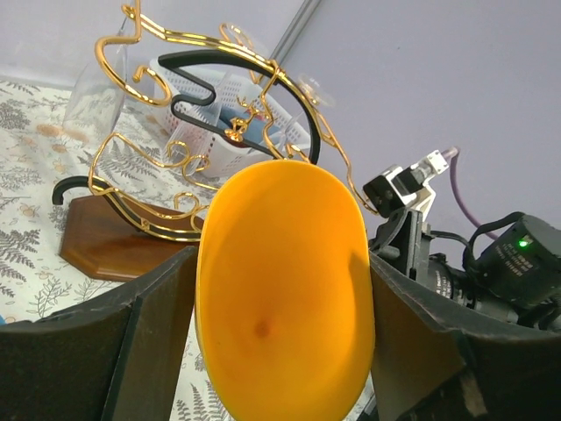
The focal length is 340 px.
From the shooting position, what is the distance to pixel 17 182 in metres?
0.417

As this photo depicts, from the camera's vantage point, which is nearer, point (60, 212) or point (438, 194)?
point (60, 212)

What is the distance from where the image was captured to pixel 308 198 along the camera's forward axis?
138mm

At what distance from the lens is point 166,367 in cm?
10.8

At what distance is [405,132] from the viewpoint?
2.515 ft

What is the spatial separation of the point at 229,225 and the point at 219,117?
55.4cm

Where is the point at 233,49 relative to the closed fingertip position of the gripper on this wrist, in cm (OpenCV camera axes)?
(-4.0, -16.7, 15.5)

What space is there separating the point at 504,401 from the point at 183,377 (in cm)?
37.8

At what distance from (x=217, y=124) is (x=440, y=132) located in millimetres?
469

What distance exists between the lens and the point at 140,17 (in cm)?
26.6

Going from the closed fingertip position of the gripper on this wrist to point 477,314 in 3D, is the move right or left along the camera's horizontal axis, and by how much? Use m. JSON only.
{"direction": "right", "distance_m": 0.051}

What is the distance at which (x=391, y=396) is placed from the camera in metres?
0.101

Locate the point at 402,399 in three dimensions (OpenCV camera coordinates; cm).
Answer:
(3.3, 5.0, 9.1)

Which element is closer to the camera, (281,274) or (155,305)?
(155,305)

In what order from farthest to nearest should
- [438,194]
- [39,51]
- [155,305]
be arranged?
[438,194] > [39,51] > [155,305]

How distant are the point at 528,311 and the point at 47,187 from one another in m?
0.542

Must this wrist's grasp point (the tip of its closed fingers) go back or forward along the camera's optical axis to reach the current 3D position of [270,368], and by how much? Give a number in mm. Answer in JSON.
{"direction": "back", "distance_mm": 31}

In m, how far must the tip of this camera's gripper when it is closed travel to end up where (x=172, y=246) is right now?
0.357

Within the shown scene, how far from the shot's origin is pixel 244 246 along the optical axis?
0.133 metres

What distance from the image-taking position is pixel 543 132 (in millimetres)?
628

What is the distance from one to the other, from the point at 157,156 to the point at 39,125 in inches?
7.08

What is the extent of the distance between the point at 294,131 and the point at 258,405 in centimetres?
79.9

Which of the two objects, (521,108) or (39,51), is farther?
(521,108)

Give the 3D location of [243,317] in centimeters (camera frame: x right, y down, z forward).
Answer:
(-1.5, 3.8, 12.6)

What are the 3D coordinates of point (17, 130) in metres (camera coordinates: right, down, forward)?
(-0.372, -0.119, 0.473)

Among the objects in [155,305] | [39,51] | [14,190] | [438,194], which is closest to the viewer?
[155,305]

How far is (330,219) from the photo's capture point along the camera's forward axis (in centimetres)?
13.7
